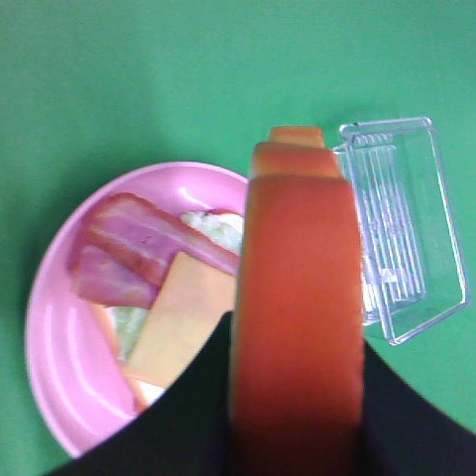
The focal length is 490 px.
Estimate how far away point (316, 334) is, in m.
0.074
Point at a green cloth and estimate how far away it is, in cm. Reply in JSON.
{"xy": [87, 91], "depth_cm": 32.7}
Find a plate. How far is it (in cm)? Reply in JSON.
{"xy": [82, 396], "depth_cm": 29.5}
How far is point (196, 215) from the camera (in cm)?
34.1
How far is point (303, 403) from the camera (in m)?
0.073
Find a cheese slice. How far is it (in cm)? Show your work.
Position in the image: (195, 297)
Edge pixels: (155, 384), (211, 266)
Span in pixels = √((211 − 155)² + (384 − 266)²) = 131 px
Actual span ≈ 8.1 cm
Distance from the camera = focal length × actual span / span in pixels = 490 × 8.1 / 131 = 30.3 cm
